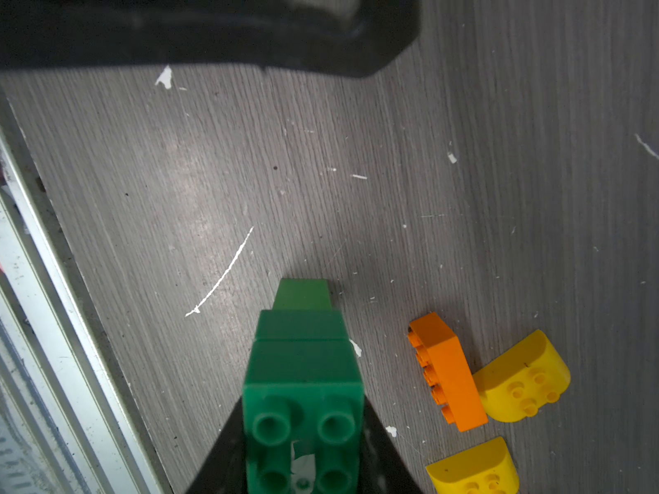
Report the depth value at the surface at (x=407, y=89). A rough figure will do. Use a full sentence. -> The distance from the camera to the surface at (x=407, y=89) is 17 centimeters.
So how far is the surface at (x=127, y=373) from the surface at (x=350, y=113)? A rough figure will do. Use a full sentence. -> The straight-line distance between the surface at (x=127, y=373) and the surface at (x=350, y=113) is 23 centimeters.
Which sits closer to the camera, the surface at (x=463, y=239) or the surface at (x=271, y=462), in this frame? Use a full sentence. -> Comparing the surface at (x=463, y=239) and the surface at (x=271, y=462), the smaller distance from the camera belongs to the surface at (x=271, y=462).
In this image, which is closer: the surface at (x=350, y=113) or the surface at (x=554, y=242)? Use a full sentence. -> Comparing the surface at (x=350, y=113) and the surface at (x=554, y=242), the smaller distance from the camera belongs to the surface at (x=350, y=113).
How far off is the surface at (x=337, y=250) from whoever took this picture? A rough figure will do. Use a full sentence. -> From the lens, the surface at (x=337, y=250) is about 18 centimeters away.
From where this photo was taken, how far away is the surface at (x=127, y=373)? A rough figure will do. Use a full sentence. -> The surface at (x=127, y=373) has a depth from the camera of 20 centimeters.
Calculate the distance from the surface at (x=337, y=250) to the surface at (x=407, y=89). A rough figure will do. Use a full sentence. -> A straight line from the surface at (x=337, y=250) to the surface at (x=407, y=89) would be 10 centimeters long.
